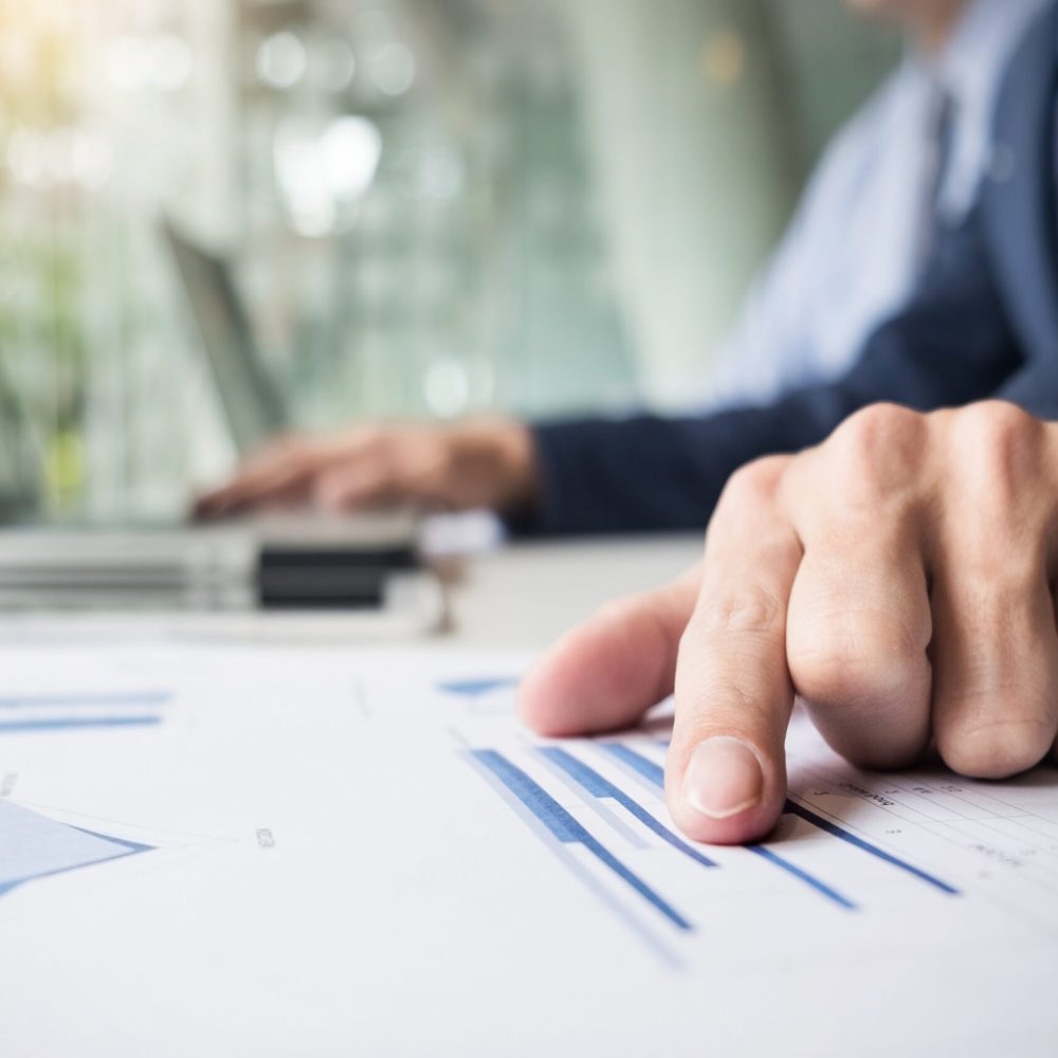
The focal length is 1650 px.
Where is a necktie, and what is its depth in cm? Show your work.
Pixel: (935, 169)
Edges: (923, 267), (944, 89)
Size in pixels = √((944 - 923)² + (267 - 89)²) = 179 px
Physical size ≈ 11.0 cm
Depth = focal length · physical size / size in pixels = 1650 · 11.0 / 179 = 101.4 cm
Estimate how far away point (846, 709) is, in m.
0.428
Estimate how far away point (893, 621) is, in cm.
42.3
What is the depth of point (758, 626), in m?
0.437
